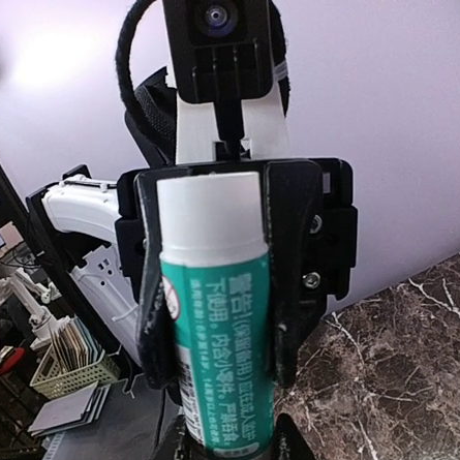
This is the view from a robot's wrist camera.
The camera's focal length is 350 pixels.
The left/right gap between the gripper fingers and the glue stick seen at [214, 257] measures 0.3 centimetres left.
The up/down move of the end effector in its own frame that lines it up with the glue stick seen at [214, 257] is 5.7 centimetres up.
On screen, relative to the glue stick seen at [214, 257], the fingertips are lower.
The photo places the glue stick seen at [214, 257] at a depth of 6.5 centimetres.
